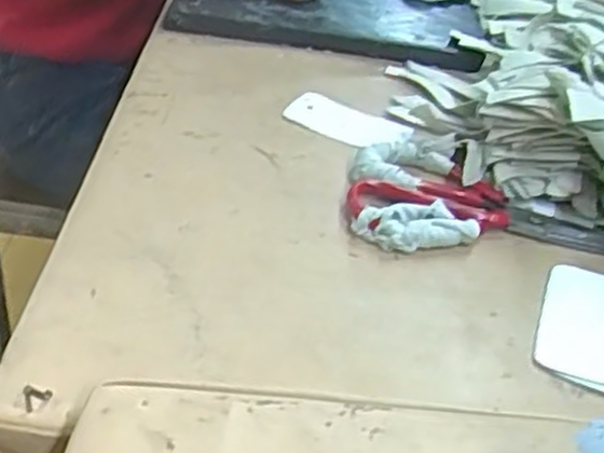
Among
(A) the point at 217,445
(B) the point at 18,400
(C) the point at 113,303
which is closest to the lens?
(A) the point at 217,445

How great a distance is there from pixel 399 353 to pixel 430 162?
0.672 feet

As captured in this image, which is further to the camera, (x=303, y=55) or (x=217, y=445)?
(x=303, y=55)

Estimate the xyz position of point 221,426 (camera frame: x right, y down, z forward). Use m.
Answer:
(-0.038, 0.094, 0.396)

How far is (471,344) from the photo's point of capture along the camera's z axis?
50.5 cm

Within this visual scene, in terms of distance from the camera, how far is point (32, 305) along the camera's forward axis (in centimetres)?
49.5

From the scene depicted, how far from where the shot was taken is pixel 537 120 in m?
0.59

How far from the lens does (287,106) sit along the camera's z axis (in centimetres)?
70.4

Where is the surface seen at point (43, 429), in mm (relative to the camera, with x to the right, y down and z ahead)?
(-130, 103, 428)

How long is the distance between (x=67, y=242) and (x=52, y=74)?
0.40 m

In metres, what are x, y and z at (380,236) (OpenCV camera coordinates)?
(0.053, 0.007, 0.567)

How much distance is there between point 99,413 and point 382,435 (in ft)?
0.44

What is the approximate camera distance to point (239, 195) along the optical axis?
1.975 feet

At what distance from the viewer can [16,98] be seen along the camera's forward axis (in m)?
0.91

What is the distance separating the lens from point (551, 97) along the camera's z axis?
60.5cm

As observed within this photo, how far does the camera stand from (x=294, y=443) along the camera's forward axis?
39.3 centimetres

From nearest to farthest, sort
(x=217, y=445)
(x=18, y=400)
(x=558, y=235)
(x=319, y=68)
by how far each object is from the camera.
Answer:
1. (x=217, y=445)
2. (x=18, y=400)
3. (x=558, y=235)
4. (x=319, y=68)

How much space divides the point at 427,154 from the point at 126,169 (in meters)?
0.23

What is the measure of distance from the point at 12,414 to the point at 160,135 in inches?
10.93

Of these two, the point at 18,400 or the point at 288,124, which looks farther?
the point at 288,124

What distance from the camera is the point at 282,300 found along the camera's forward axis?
0.52 metres

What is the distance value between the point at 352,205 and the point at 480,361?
0.16 metres

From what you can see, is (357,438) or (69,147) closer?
(357,438)
